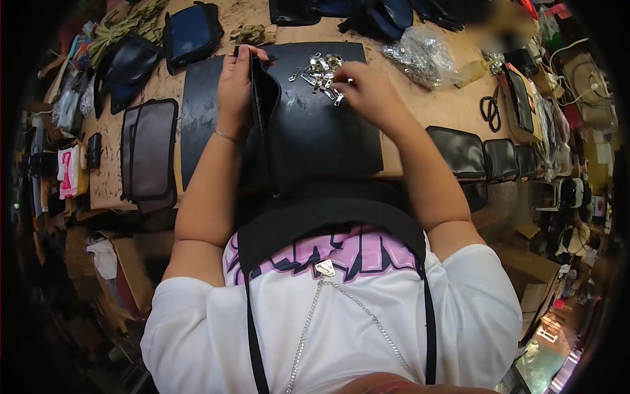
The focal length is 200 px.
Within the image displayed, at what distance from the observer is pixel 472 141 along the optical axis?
41.6 cm

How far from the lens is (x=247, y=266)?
0.21 metres

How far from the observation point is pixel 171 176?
1.154 ft

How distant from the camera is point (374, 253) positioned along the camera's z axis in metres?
0.20

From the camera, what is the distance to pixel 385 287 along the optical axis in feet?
0.57

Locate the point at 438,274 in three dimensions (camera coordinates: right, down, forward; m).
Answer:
(0.137, 0.094, 0.193)

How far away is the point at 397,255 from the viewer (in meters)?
0.20

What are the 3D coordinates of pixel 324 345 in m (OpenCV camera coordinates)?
(0.004, 0.138, 0.147)

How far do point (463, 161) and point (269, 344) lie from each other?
1.743ft

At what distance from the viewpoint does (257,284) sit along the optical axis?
0.597 ft

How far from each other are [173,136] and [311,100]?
0.31m

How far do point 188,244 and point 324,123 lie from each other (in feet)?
1.04

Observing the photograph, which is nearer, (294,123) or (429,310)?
(429,310)

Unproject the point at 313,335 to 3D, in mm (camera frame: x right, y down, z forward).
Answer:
(-7, 132, 156)

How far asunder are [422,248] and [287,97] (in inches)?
13.45

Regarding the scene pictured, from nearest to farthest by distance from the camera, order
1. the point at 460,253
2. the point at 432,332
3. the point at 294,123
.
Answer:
the point at 432,332
the point at 460,253
the point at 294,123

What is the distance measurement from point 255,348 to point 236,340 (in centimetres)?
1.9

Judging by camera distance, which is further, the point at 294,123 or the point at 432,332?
the point at 294,123

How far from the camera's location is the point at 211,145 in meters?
0.26

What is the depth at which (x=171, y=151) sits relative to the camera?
0.35 m

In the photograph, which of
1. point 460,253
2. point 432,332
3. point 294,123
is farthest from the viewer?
point 294,123

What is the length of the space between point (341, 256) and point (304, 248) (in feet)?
0.14
